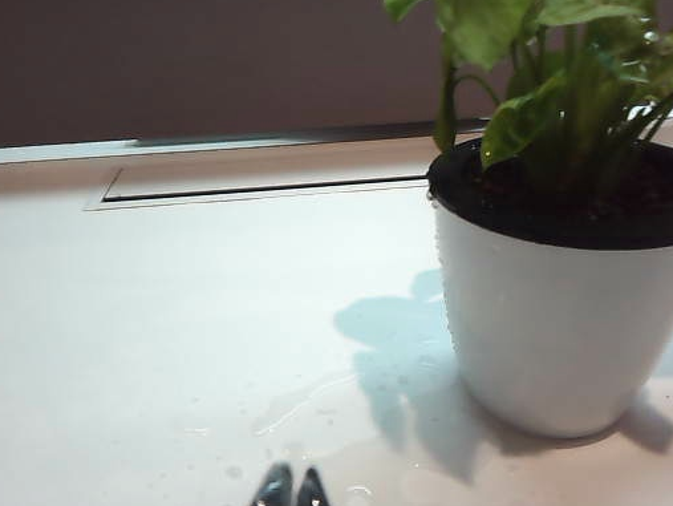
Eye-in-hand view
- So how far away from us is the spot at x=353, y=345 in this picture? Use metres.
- Around 0.381 m.
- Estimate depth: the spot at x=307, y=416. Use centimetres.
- Looks like 32.9 cm.
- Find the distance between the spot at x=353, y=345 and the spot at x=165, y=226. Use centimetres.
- About 24.8 cm.
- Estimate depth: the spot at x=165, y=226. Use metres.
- Depth: 0.547 m.
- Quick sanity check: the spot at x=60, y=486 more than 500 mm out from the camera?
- nope
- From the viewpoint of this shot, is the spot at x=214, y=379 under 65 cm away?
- yep
